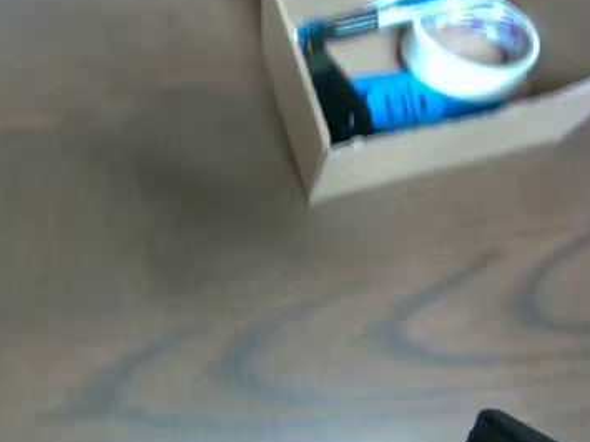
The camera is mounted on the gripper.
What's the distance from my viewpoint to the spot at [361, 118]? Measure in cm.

38

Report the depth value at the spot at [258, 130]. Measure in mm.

413

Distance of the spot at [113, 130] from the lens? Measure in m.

0.40

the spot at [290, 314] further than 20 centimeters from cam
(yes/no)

Yes

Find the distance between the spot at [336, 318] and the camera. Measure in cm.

38

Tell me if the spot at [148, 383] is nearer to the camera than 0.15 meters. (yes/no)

No

